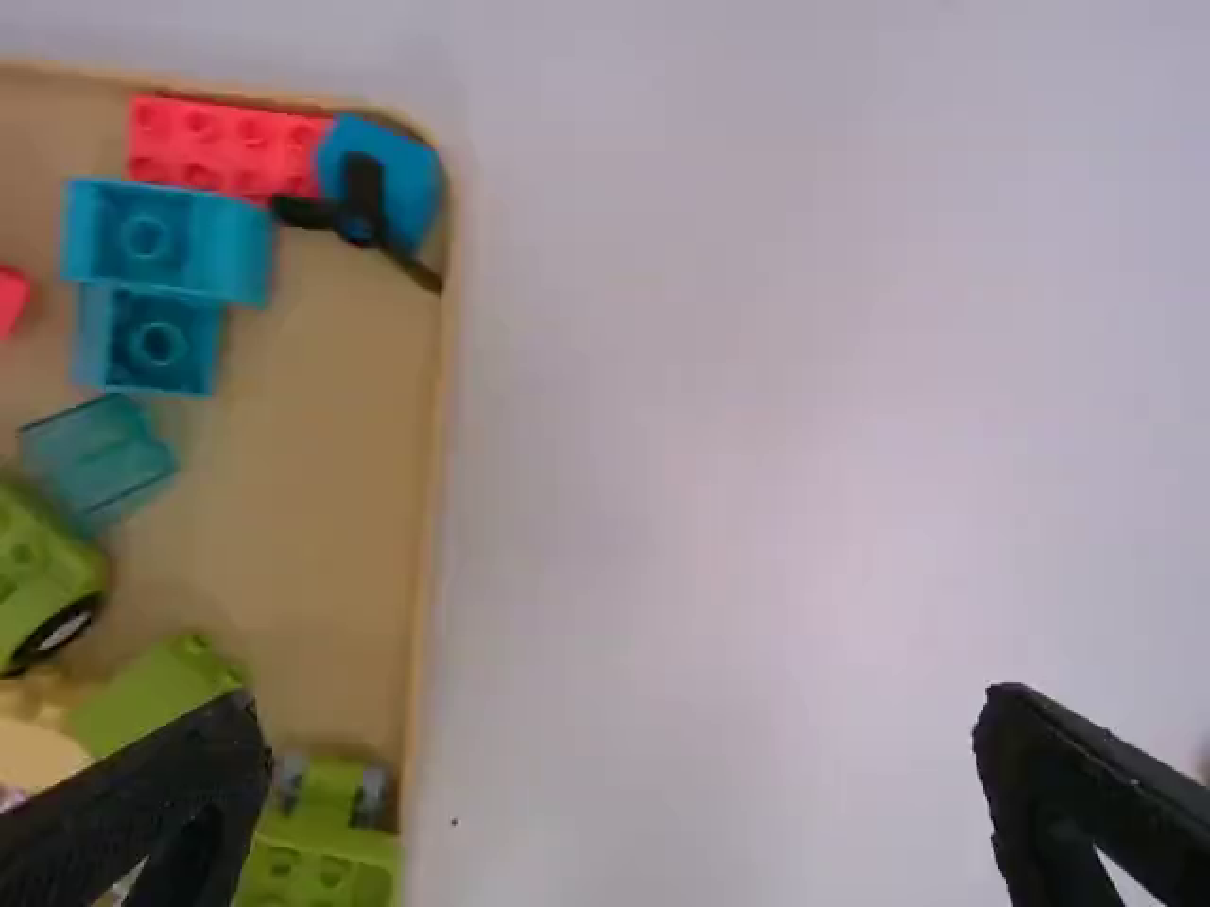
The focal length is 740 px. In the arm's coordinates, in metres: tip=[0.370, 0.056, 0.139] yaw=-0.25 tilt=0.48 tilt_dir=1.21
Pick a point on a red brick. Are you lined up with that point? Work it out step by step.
Red brick: at (224, 148)
Where the gripper would land: (596, 568)
Error right in the picture ≈ -0.119 m
Error up in the picture ≈ 0.139 m
Picture right, in the arm's axes = (cos(yaw), sin(yaw)) = (cos(-0.25), sin(-0.25)) = (0.969, -0.247)
Picture up, in the arm's axes = (-sin(yaw), cos(yaw)) = (0.247, 0.969)
Move = error right × picture right + error up × picture up = -0.119 × (0.969, -0.247) + 0.139 × (0.247, 0.969) = (-0.081, 0.164) m
New position = tip + move = (0.370, 0.056) + (-0.081, 0.164) = (0.289, 0.220) m
Length of the move = √((-0.081)² + 0.164²) = 0.183 m
Lined up (within 0.02 m)? 0.183 ≥ 0.02, so no
